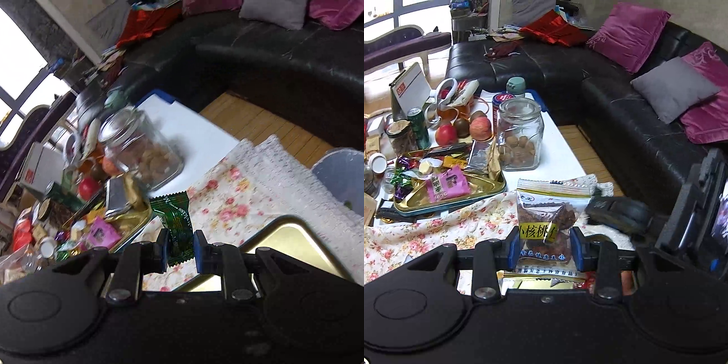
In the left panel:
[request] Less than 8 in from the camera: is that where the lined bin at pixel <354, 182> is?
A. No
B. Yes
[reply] A
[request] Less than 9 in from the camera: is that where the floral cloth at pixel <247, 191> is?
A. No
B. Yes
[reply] A
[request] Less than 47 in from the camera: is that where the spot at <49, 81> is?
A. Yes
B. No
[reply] B
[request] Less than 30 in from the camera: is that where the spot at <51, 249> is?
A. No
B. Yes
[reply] B
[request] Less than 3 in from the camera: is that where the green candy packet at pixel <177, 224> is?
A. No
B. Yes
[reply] A
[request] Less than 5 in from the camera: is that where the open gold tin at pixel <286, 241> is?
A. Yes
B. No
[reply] B
